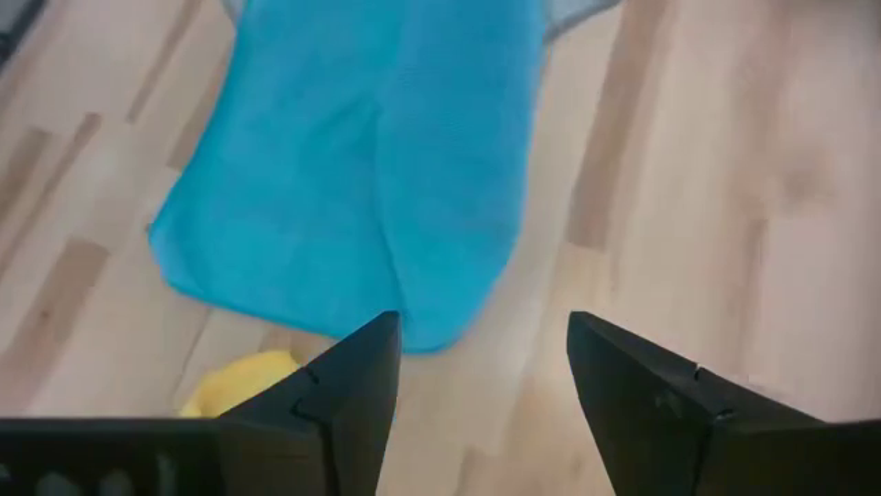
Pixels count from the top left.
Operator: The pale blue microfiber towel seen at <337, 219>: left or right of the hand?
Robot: left
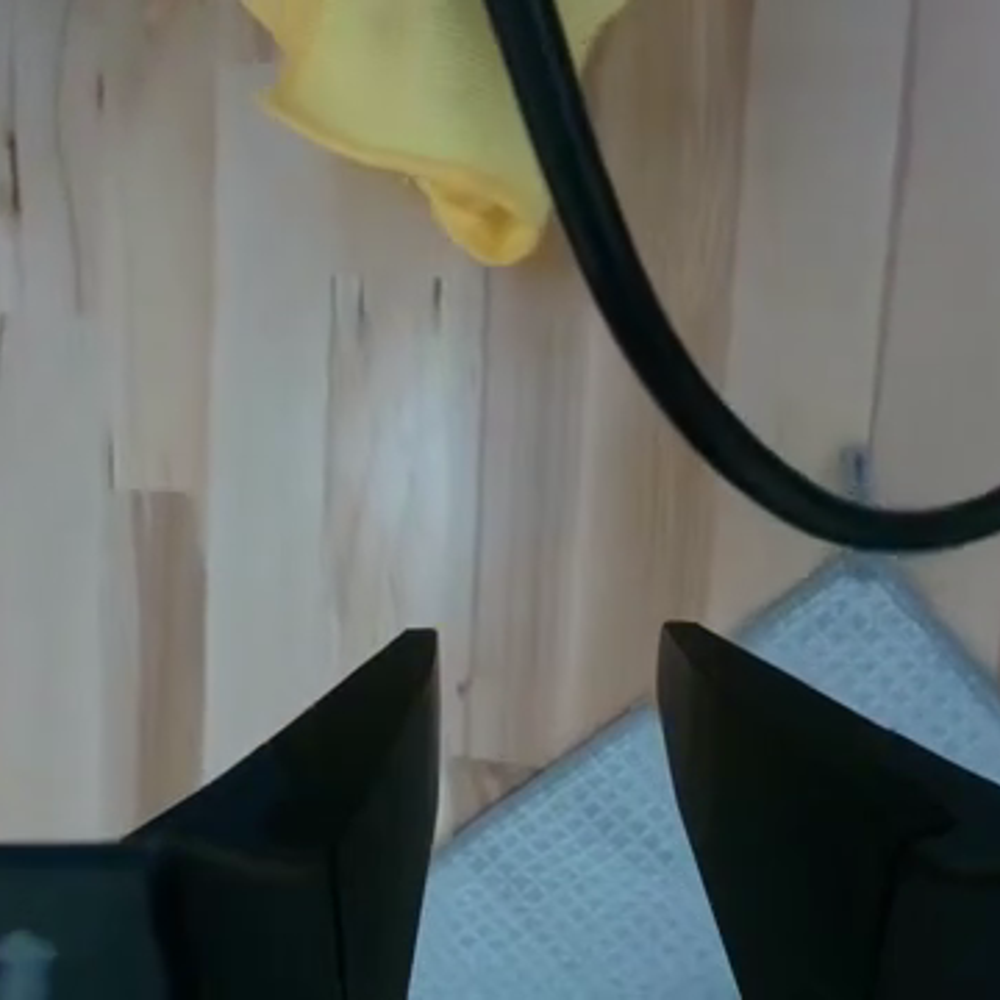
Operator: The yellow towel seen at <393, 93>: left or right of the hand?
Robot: left
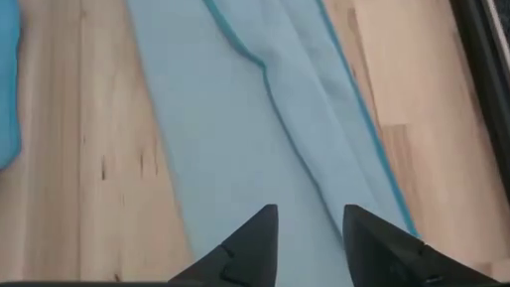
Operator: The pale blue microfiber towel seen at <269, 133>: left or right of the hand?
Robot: left
